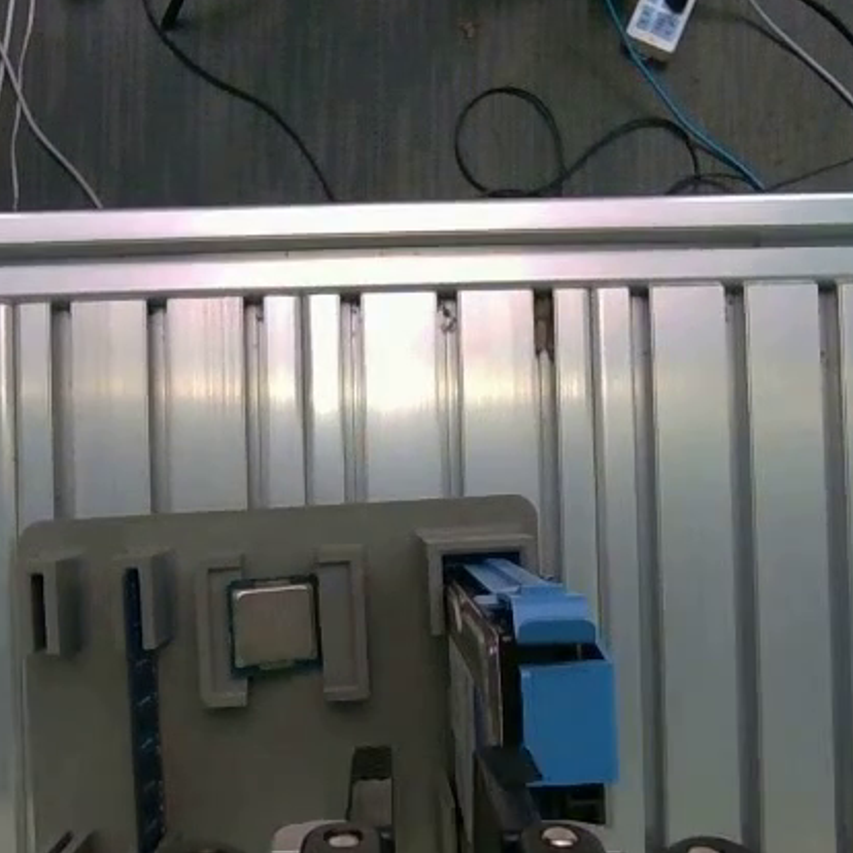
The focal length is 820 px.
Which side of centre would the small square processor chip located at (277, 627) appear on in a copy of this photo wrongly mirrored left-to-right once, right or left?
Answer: right
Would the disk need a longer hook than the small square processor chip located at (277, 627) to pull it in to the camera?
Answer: no
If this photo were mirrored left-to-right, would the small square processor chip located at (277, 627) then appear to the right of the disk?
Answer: yes
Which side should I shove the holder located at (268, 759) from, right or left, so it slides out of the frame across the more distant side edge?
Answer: left
